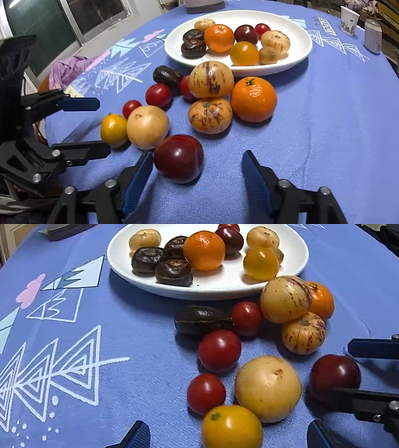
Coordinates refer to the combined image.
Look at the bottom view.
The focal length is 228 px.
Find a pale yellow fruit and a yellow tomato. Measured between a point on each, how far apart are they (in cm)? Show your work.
Pale yellow fruit: at (267, 388), depth ≈ 13.7 cm
Yellow tomato: at (232, 436), depth ≈ 11.7 cm
Gap in the image plane ≈ 3.2 cm
Depth gap = 13.7 - 11.7 = 2.0 cm
Distance = √(gap in the image plane² + depth gap²) = √(3.2² + 2.0²) = 3.8 cm
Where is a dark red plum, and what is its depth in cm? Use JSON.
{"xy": [334, 373], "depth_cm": 14.6}
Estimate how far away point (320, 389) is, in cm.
15.1
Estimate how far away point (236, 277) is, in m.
0.245
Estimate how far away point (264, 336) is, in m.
0.205
